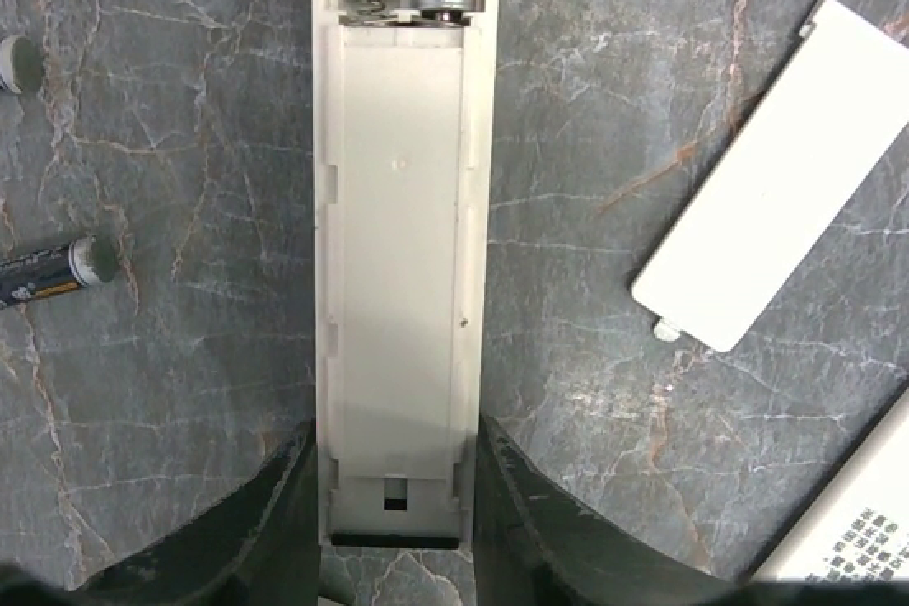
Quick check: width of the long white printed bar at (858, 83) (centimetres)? approximately 2.4 cm
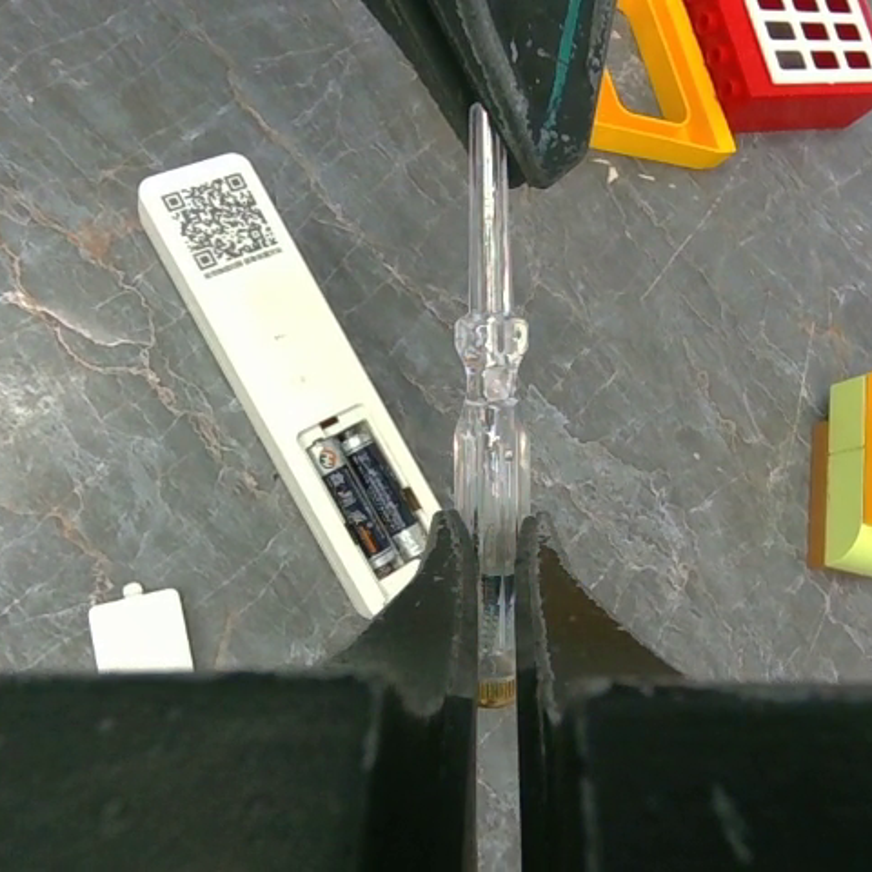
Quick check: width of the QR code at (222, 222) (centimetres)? approximately 2.4 cm
